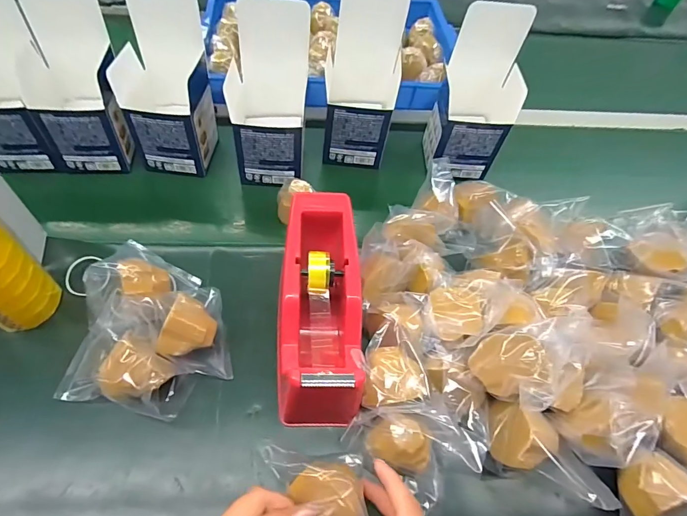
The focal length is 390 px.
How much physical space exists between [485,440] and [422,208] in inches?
9.83

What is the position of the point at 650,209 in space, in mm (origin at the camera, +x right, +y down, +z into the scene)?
(327, -50, 447)

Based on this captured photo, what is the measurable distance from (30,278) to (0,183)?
0.280 feet

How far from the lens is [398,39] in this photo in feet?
1.59

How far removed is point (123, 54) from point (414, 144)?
383 millimetres

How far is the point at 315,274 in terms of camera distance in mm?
334

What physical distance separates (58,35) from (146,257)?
0.27 meters

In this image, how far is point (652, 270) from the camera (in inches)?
17.21

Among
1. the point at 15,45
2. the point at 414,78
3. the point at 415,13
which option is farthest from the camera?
the point at 415,13

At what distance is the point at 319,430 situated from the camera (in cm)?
34.0

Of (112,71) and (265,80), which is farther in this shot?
(265,80)

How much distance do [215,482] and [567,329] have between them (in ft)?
1.12

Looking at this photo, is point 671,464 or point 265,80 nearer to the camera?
point 671,464

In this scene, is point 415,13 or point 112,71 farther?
point 415,13

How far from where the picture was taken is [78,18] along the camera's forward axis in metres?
0.41

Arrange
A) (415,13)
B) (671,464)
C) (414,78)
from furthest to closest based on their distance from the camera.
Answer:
(415,13), (414,78), (671,464)

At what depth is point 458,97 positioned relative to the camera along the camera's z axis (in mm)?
540

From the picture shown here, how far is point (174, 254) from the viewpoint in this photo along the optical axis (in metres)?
0.42

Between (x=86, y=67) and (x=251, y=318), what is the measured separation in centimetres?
36.8

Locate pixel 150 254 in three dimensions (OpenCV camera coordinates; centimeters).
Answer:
(-21.1, -0.3, 40.8)

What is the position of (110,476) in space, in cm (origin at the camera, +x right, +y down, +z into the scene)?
(-19.1, 17.9, 29.2)

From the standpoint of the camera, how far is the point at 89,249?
1.336 feet

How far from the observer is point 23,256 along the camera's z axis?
1.041ft
